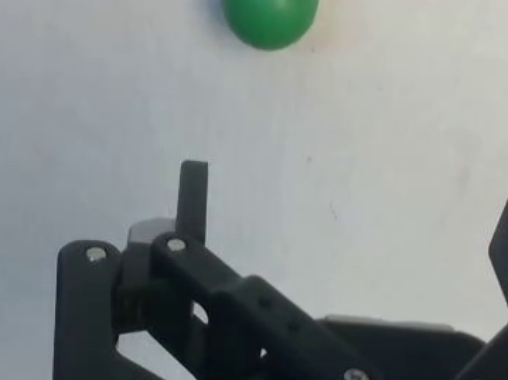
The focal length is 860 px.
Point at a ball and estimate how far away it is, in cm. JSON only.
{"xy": [272, 2], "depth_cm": 36.5}
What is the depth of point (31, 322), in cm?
53.9
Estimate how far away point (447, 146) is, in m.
0.446
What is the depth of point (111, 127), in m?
0.448
